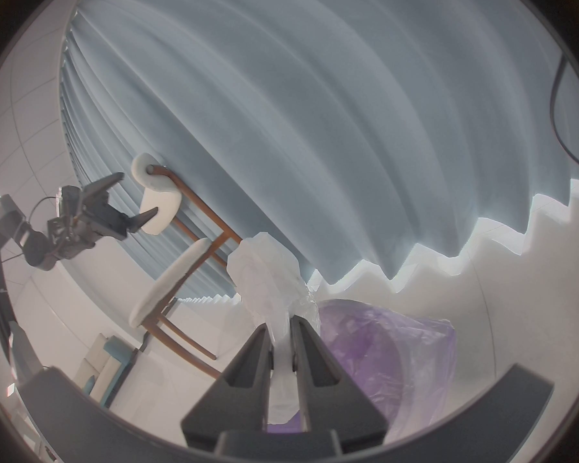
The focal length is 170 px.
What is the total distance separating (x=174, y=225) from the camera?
72.4cm

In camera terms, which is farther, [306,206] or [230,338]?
[230,338]

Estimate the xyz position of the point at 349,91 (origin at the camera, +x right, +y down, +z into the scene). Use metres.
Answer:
(0.118, -0.276, 0.258)

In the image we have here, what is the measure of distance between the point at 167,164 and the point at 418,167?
0.703m

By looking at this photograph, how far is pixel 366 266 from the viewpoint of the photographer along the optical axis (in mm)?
537

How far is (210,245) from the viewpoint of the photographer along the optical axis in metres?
0.545

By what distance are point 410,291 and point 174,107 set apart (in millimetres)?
797

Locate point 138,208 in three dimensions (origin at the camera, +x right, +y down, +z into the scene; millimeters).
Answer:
(-780, -126, 667)

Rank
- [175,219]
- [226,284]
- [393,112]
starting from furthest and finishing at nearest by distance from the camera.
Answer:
[226,284] → [175,219] → [393,112]

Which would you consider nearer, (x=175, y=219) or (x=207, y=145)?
(x=207, y=145)

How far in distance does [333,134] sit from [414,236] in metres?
0.338

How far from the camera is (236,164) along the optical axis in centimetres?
40.5

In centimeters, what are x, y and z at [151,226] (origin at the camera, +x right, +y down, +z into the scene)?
(-67.0, -2.8, 66.0)

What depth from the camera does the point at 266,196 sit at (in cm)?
44.1

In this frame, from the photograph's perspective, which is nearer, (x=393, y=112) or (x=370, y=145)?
(x=393, y=112)

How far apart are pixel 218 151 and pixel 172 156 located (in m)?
0.226

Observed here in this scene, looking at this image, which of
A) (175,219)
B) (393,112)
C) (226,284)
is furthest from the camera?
(226,284)

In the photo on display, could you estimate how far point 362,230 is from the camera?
35.8 cm

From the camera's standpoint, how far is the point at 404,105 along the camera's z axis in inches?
7.53

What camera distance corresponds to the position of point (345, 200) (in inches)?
12.92

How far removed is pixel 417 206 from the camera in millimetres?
346

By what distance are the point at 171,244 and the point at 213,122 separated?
721mm

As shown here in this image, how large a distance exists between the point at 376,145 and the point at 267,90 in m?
0.244
